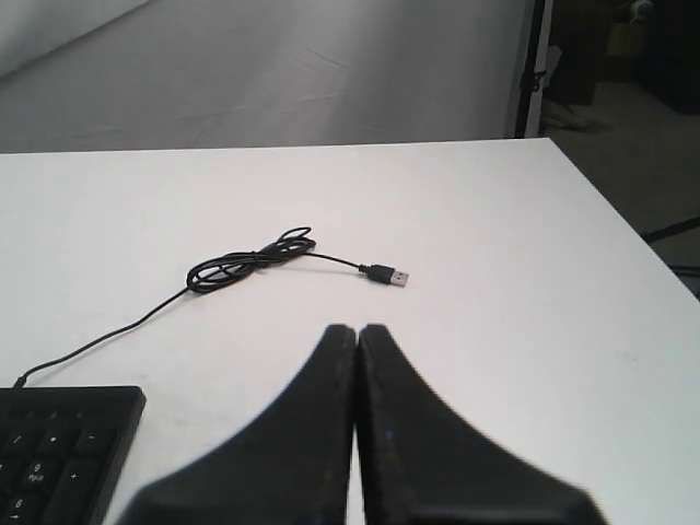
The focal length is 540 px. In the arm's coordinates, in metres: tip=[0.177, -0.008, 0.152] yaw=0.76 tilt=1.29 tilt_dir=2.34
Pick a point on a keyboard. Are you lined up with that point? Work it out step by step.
Keyboard: pixel (67, 438)
Going straight down, the gripper lands: below the image
Error right in the image: about -0.150 m
Error up in the image: about 0.093 m
Image right, in the arm's axes = (cos(yaw), sin(yaw)) = (cos(0.76), sin(0.76)) = (0.725, 0.689)
Image up, in the arm's axes = (-sin(yaw), cos(yaw)) = (-0.689, 0.725)
Move = error right * image right + error up * image up = -0.150 * (0.725, 0.689) + 0.093 * (-0.689, 0.725) = (-0.173, -0.036) m
Target = tip + move = (0.177, -0.008) + (-0.173, -0.036) = (0.004, -0.044) m
Length of the move = sqrt((-0.173)^2 + (-0.036)^2) = 0.177 m
Lined up (within 0.02 m)? 0.177 >= 0.02, so no
